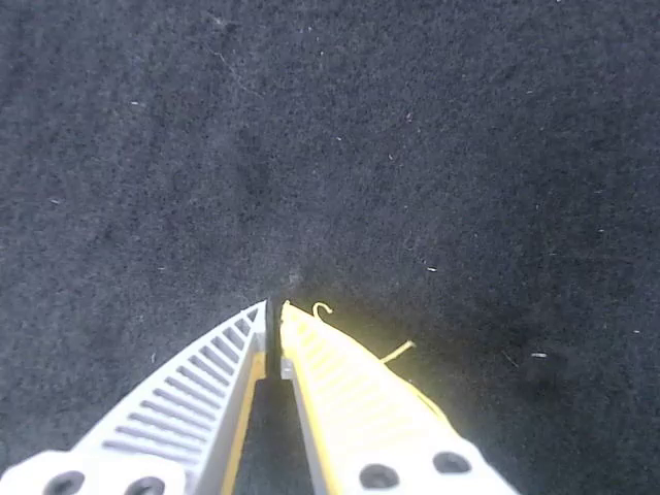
depth of the spot at <318, 383>
Reply in plain English. -> Its depth is about 9.2 cm.
What depth would a depth sensor at the camera report for the spot at <171, 321>? Reply in plain English. -> Roughly 13.0 cm from the viewpoint.
I'd like the distance from the camera to the spot at <448, 312>. Reply in plain English. -> Estimated at 13.5 cm.
Does the spot at <59, 186> lie farther from the camera than the spot at <331, 380>? -> Yes
how far the spot at <59, 186> from the spot at <385, 124>
Reply in plain English. -> 9.3 cm or so.
I'd like to know the distance between the spot at <318, 383> and the spot at <331, 380>. Reply in plain English. -> It comes to 0.3 cm.
Estimate the camera's range to the spot at <300, 274>. Reply in plain English. -> Looks like 13.3 cm.
Give an estimate of the distance between the spot at <300, 274> and the spot at <448, 312>. Reply in plain English. -> roughly 4.4 cm
